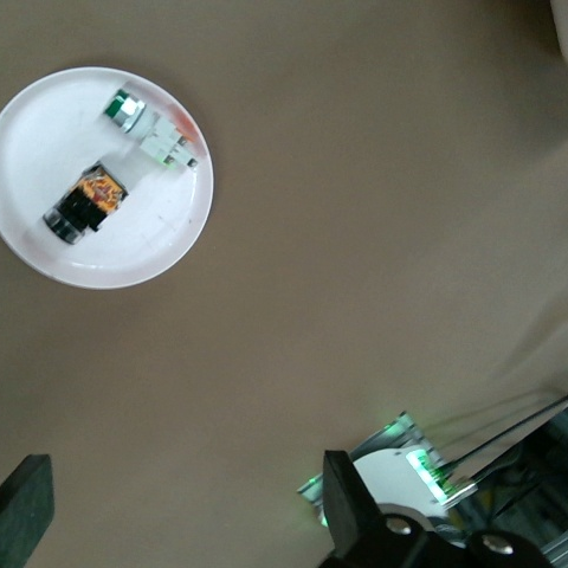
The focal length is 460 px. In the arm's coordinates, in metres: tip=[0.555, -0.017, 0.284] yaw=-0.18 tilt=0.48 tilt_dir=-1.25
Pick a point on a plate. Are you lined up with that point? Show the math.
Plate: at (52, 130)
Where the gripper would land: (128, 209)
Error right in the picture ≈ -0.053 m
Error up in the picture ≈ 0.072 m
Picture right, in the arm's axes = (cos(yaw), sin(yaw)) = (cos(-0.18), sin(-0.18)) = (0.984, -0.179)
Picture up, in the arm's axes = (-sin(yaw), cos(yaw)) = (0.179, 0.984)
Move = error right × picture right + error up × picture up = -0.053 × (0.984, -0.179) + 0.072 × (0.179, 0.984) = (-0.039, 0.080) m
New position = tip + move = (0.555, -0.017) + (-0.039, 0.080) = (0.516, 0.063) m
Length of the move = √((-0.039)² + 0.080²) = 0.089 m
Lined up (within 0.02 m)? 0.089 ≥ 0.02, so no
